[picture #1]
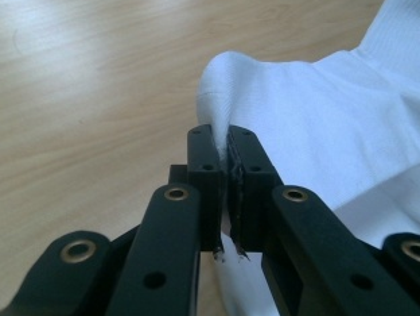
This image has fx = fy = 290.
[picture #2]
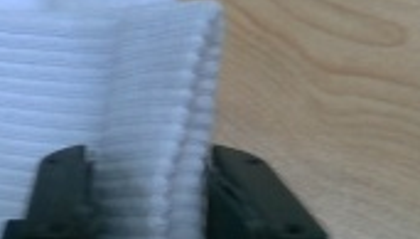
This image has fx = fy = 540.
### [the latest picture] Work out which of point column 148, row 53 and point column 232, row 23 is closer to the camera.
point column 148, row 53

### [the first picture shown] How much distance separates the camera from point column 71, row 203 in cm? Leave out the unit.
17.6

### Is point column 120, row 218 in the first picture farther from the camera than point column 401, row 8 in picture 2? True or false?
true

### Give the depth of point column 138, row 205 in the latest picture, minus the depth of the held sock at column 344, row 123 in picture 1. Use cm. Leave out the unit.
-8.3

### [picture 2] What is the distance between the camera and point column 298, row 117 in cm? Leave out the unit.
12.9

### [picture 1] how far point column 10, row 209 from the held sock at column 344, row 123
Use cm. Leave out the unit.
20.0

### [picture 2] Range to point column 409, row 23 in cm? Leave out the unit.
14.2

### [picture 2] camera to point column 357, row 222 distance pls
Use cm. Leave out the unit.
12.1

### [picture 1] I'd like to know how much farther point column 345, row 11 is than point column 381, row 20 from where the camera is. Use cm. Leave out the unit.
16.6

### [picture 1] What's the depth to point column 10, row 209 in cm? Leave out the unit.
16.7

